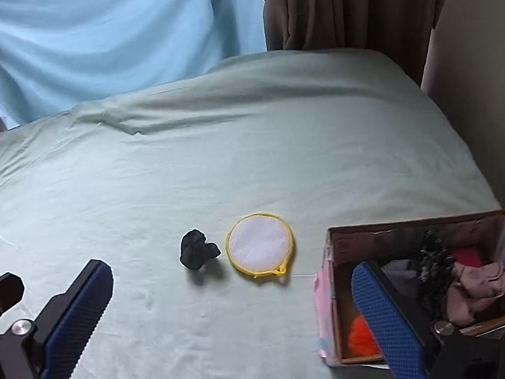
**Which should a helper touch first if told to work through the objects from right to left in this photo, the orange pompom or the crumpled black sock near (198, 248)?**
The orange pompom

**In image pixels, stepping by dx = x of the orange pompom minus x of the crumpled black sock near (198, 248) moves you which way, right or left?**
Right

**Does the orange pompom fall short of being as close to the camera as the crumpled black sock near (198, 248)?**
No

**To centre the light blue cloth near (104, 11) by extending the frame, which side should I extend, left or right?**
Left

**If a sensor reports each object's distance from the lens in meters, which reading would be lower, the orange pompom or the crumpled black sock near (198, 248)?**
The orange pompom

